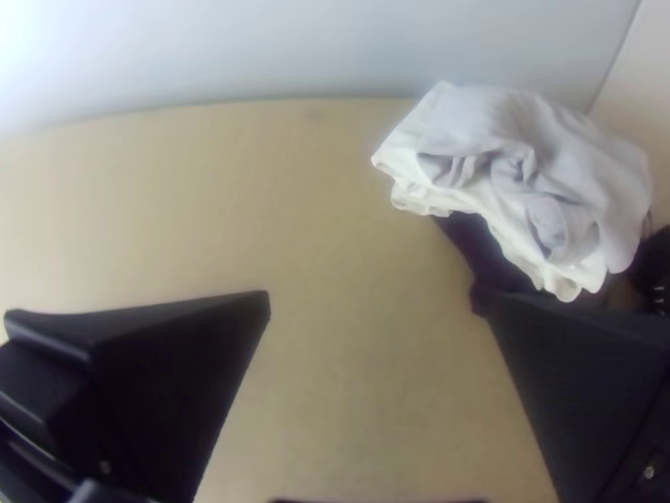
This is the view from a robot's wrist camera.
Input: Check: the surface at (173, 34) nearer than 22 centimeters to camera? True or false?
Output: false
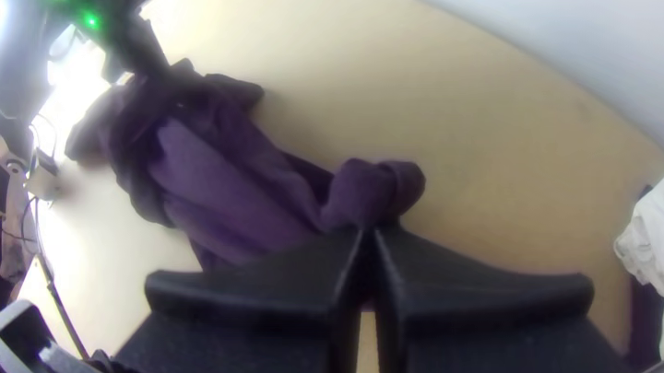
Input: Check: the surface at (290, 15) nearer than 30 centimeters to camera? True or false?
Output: false
